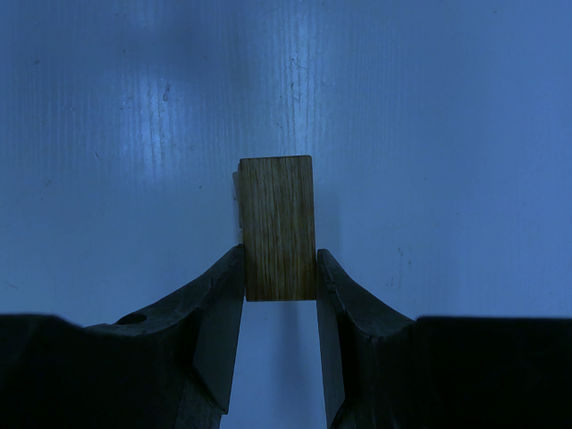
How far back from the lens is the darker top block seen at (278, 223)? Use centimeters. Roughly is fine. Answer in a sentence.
Along the camera's viewing axis, the darker top block seen at (278, 223) is 14 cm out.
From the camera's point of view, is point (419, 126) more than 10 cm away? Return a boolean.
True
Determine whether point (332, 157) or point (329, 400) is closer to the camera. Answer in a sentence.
Out of point (332, 157) and point (329, 400), closest to the camera is point (329, 400).
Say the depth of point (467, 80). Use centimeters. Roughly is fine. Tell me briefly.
The image puts point (467, 80) at a depth of 23 cm.
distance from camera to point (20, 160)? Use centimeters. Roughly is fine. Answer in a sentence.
From where the picture was taken, point (20, 160) is about 21 cm away.
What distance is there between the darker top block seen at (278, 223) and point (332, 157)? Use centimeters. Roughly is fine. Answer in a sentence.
The darker top block seen at (278, 223) and point (332, 157) are 9 cm apart.
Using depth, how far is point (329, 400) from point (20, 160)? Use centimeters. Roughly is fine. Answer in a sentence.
Measured in 3D, the distance from point (329, 400) to point (20, 160) is 22 cm.
